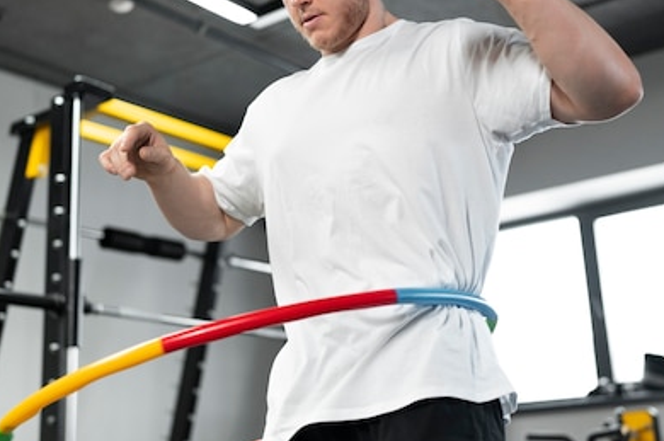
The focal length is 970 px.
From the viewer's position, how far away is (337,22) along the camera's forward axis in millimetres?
1531

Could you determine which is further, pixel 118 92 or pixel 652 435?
pixel 118 92

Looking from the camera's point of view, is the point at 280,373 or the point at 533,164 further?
the point at 533,164

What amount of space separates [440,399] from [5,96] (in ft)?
15.0

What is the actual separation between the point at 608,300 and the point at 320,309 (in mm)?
4488

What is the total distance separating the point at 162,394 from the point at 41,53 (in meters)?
2.03

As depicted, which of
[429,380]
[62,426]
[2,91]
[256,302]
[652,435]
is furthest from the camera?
[256,302]

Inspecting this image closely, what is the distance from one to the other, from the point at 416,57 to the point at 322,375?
0.48 m

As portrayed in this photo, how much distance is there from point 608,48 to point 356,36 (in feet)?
1.57

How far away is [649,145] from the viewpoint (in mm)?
5205

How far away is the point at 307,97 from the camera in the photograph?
1.51 meters

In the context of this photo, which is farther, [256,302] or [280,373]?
[256,302]

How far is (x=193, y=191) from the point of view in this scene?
5.45 feet

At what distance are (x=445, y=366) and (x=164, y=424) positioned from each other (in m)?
4.59

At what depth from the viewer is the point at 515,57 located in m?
1.35

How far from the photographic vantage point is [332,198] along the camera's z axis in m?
1.39

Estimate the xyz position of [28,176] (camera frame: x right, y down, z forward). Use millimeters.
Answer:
(-1272, -185, 4063)

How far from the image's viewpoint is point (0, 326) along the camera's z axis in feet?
12.7

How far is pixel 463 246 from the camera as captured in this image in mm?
1375

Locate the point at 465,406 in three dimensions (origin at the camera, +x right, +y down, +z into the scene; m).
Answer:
(0.17, 0.24, 1.27)

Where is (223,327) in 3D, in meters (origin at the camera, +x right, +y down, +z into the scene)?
(-0.17, 0.17, 1.53)

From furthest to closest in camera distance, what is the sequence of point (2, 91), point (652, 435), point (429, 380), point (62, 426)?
point (2, 91) → point (652, 435) → point (62, 426) → point (429, 380)

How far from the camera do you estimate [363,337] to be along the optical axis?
1316mm
